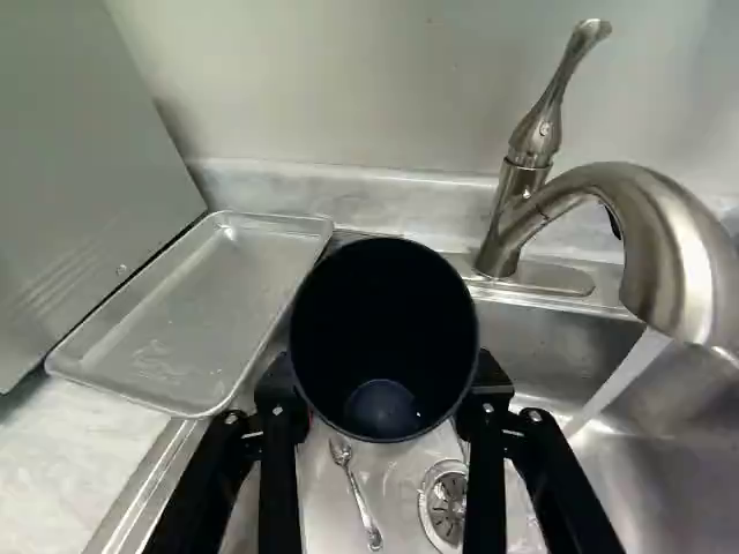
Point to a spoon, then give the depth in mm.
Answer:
(356, 491), 396 mm

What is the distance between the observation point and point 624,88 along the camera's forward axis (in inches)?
11.90

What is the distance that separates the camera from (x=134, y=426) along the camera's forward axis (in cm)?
26.6

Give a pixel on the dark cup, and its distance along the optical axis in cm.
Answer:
(383, 335), 18.2 cm

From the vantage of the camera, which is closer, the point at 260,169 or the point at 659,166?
the point at 659,166

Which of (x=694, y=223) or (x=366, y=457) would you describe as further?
(x=366, y=457)

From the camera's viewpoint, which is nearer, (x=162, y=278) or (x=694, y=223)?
(x=694, y=223)

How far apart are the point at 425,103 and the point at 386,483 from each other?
0.532m

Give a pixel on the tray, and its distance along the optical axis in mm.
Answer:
[191, 317], 358 mm

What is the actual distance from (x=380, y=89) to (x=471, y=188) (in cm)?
18.0

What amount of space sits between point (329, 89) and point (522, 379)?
517mm

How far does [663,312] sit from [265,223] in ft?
1.663

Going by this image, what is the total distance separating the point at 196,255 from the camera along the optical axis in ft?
1.458

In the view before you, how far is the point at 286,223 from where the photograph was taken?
18.78 inches

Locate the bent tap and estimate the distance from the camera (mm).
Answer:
(647, 221), 139 mm

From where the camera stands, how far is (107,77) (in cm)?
30.3

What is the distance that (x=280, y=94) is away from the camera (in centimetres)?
38.6

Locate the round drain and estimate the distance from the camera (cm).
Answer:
(447, 503), 39.1 cm

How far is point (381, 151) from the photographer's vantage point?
1.356 ft

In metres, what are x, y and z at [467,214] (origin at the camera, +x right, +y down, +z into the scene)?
(0.134, -0.115, 0.424)

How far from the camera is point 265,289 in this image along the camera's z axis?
1.285ft

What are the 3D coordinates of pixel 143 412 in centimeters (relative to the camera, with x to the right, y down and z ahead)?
(-23.8, 12.5, 27.4)
